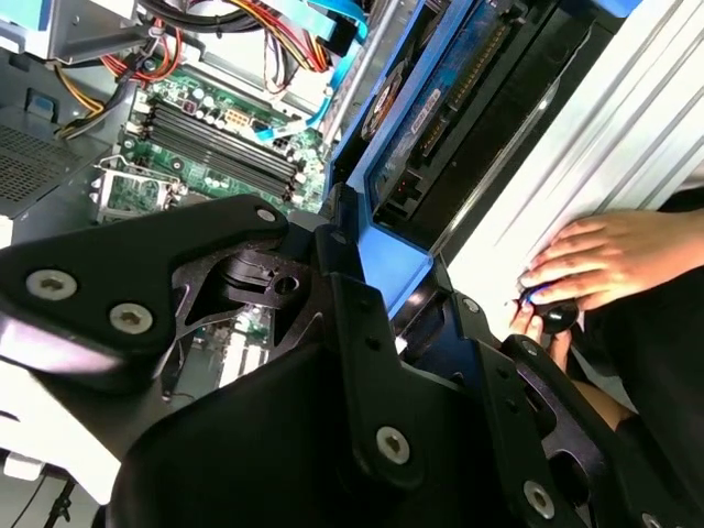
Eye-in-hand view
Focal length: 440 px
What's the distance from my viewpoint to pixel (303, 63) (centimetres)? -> 31.3 centimetres
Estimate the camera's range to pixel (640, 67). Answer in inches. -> 15.3 inches
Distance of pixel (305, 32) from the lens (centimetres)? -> 30.4 centimetres
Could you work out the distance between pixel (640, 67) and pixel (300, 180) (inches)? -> 12.7 inches
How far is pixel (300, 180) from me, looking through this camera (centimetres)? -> 38.7 centimetres
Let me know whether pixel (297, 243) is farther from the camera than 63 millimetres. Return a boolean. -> true
